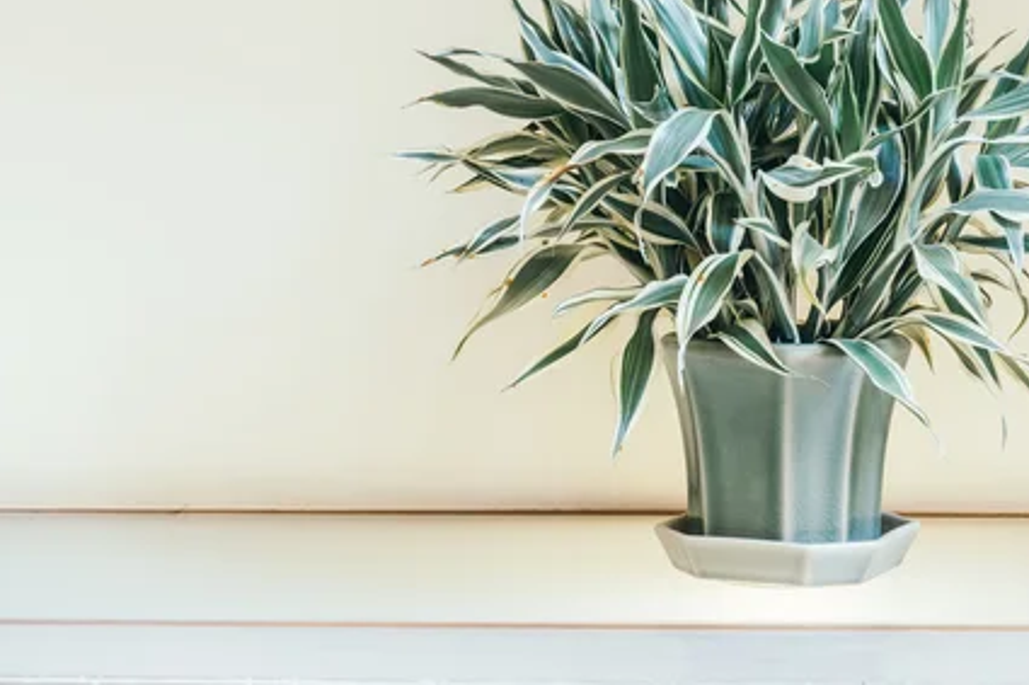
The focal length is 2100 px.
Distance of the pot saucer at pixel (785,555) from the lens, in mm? Maybe 1454 mm.
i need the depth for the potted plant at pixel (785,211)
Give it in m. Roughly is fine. The depth is 1.47 m.
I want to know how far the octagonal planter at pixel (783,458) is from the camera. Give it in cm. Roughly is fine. About 146 cm.
